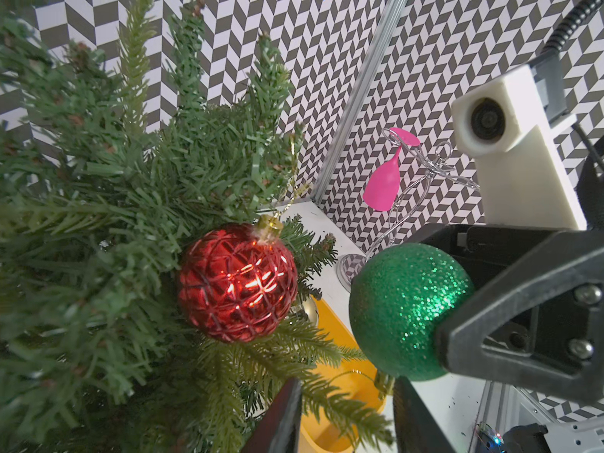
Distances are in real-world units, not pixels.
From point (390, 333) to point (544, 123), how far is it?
120mm

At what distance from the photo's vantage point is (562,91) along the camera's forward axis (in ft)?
0.387

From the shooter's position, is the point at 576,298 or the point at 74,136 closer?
the point at 576,298

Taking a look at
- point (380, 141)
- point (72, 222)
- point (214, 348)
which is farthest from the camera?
point (380, 141)

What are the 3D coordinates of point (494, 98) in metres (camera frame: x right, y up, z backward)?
(0.093, 0.058, -0.115)

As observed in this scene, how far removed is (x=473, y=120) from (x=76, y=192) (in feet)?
0.642

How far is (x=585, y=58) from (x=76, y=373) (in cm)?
74.5

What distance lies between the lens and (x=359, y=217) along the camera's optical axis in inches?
31.37

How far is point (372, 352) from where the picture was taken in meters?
0.103

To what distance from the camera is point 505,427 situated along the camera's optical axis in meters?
0.474

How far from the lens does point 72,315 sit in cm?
7.1

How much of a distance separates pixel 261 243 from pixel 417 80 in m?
0.682

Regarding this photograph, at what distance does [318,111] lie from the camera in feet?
2.307

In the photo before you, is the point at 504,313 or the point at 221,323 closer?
the point at 504,313

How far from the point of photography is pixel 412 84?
62.7cm

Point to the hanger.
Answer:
(382, 382)

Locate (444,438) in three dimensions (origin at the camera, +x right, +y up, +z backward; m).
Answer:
(0.034, -0.048, -0.055)

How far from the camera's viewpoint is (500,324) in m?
0.082
